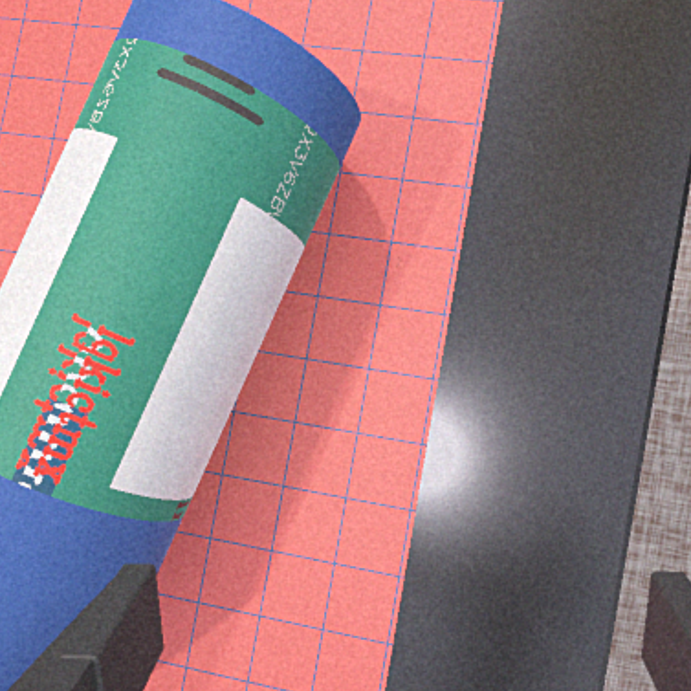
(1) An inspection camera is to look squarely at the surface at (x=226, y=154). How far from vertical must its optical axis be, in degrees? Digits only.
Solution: 34
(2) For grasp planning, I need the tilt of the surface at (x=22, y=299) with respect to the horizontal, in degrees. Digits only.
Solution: 21
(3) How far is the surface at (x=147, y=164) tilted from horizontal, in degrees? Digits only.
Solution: 8
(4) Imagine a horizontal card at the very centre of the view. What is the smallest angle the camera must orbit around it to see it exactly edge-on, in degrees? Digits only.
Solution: 76
